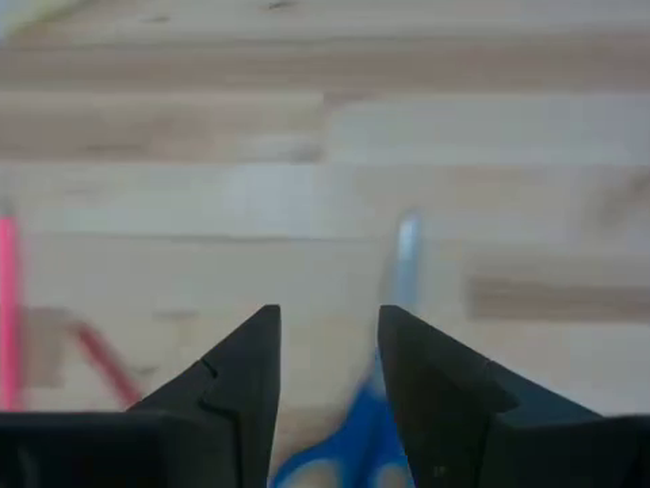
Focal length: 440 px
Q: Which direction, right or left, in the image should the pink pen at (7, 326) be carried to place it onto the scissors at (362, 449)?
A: Right.
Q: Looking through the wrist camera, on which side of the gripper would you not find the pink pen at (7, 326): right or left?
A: Right.
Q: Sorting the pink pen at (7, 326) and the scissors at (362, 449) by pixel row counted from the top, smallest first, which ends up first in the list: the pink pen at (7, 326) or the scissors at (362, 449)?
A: The pink pen.
